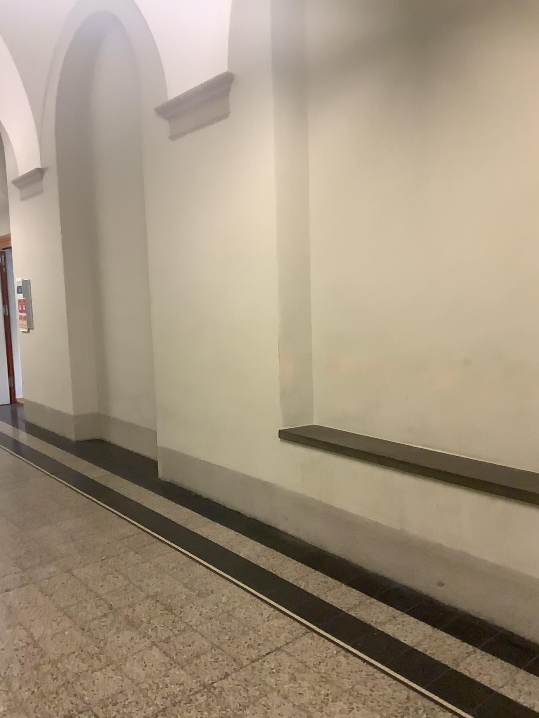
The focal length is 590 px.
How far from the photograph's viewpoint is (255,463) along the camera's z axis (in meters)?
4.17

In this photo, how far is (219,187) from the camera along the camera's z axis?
4203 mm

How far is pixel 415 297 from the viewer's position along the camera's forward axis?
3.32 metres

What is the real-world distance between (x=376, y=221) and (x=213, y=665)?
246cm

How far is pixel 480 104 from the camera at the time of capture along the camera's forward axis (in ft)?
9.55

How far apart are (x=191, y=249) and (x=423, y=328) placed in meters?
2.03

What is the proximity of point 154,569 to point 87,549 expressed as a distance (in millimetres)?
546

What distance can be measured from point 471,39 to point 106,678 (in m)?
3.37

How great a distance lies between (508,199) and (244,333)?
6.34 feet

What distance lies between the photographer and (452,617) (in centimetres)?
287

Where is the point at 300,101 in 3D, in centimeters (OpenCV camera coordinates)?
(20, -159, 376)

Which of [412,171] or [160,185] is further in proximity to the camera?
[160,185]

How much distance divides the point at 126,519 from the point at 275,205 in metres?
2.41

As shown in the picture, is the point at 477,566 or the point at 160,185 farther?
the point at 160,185

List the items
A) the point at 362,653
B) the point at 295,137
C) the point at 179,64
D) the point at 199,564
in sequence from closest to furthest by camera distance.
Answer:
the point at 362,653, the point at 199,564, the point at 295,137, the point at 179,64

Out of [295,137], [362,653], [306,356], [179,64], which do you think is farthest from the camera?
[179,64]

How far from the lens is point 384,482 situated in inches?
129

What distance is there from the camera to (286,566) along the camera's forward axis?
3.44 m

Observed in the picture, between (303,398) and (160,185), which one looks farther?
(160,185)

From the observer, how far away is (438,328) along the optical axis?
10.6 ft

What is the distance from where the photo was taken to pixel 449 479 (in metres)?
2.96

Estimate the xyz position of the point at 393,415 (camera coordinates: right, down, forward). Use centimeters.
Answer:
(74, 38, 353)

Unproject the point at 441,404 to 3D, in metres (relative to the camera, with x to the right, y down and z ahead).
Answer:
(0.95, 0.29, 3.27)
